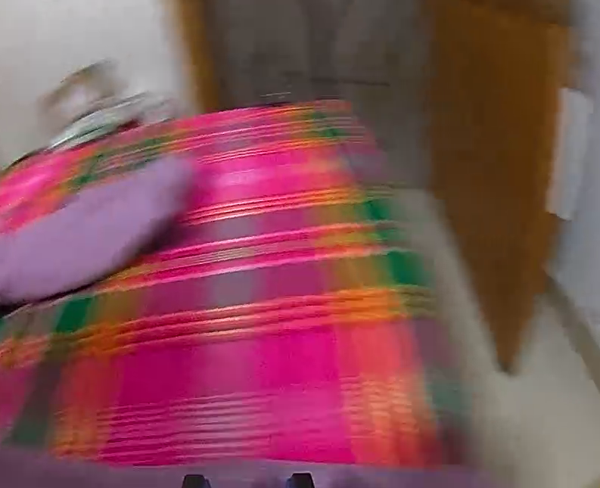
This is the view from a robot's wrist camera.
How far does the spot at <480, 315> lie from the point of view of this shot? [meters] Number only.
1.236
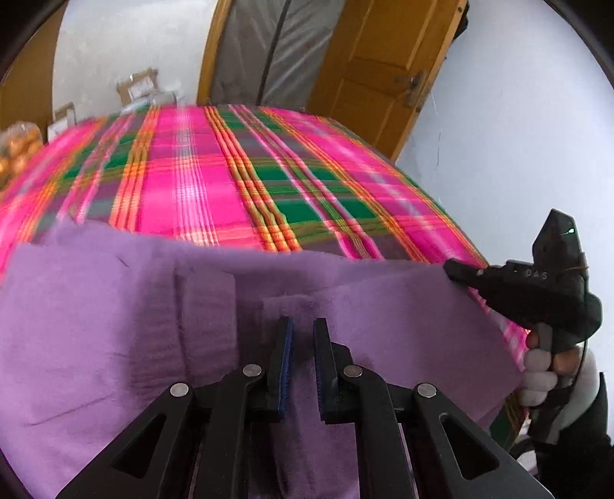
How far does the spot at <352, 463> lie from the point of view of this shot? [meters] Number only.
0.081
